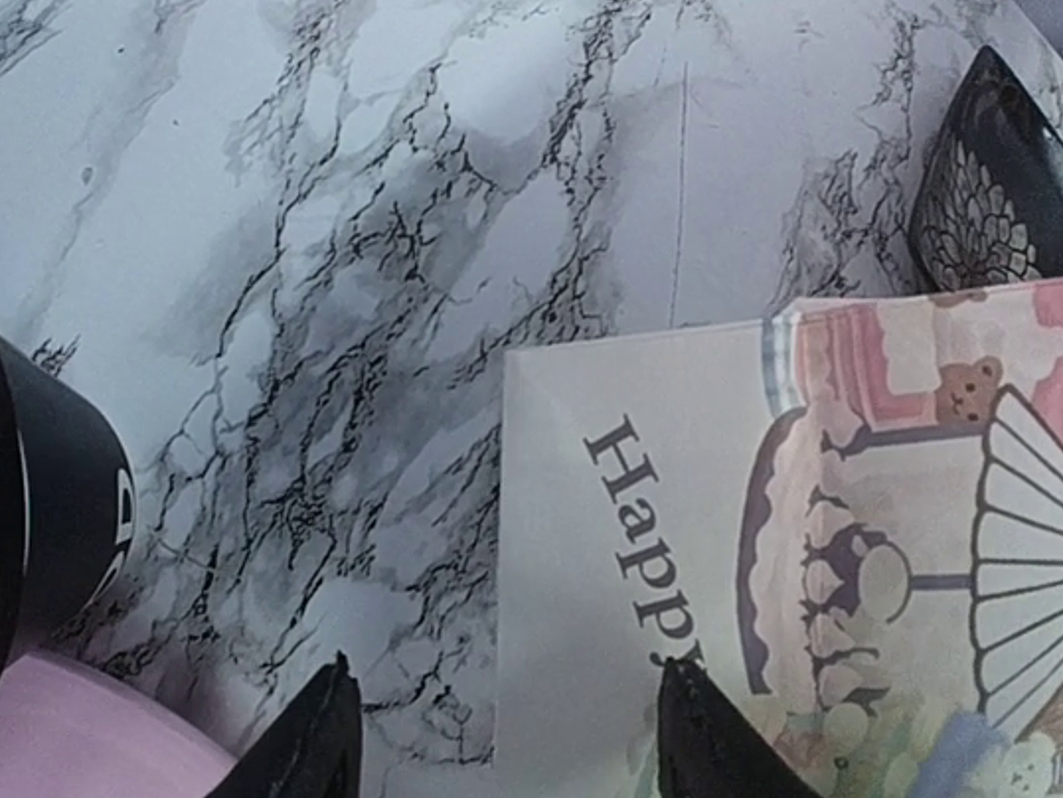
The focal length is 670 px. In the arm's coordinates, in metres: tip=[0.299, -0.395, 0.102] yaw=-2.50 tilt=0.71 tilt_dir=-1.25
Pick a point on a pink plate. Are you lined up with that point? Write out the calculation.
Pink plate: at (62, 739)
Where the gripper would land if it went straight down: (426, 609)
Offset right in the image ≈ -0.109 m
Offset up in the image ≈ -0.044 m
Image right, in the arm's axes = (cos(yaw), sin(yaw)) = (cos(-2.50), sin(-2.50)) = (-0.801, -0.598)
Image up, in the arm's axes = (-sin(yaw), cos(yaw)) = (0.598, -0.801)
Move = offset right · image right + offset up · image up = -0.109 · (-0.801, -0.598) + (-0.044) · (0.598, -0.801) = (0.061, 0.100) m
New position = tip + move = (0.299, -0.395) + (0.061, 0.100) = (0.360, -0.295) m
Length of the move = √(0.061² + 0.100²) = 0.117 m
Lined up (within 0.02 m)? 0.117 ≥ 0.02, so no
